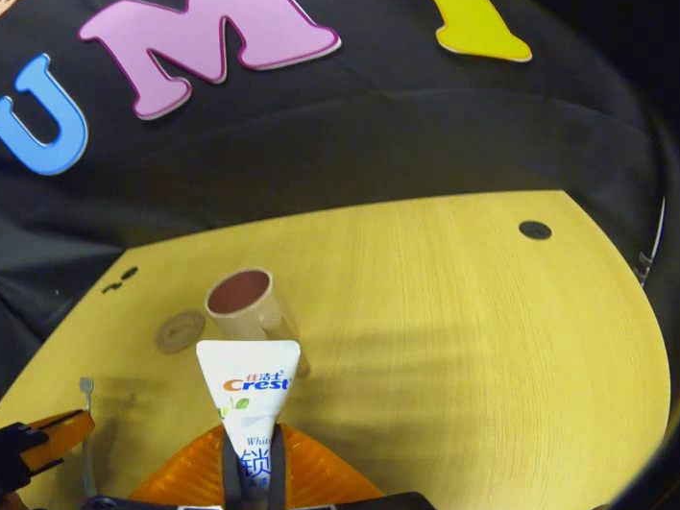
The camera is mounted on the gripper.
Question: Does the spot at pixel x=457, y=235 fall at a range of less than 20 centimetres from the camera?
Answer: No.

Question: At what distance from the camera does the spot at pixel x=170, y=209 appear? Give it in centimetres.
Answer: 59.8 centimetres.

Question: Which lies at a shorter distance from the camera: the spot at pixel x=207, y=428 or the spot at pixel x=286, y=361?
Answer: The spot at pixel x=286, y=361.

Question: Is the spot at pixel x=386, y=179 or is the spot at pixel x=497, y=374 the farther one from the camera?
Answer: The spot at pixel x=386, y=179.

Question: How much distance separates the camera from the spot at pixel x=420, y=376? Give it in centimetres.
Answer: 26.9 centimetres.

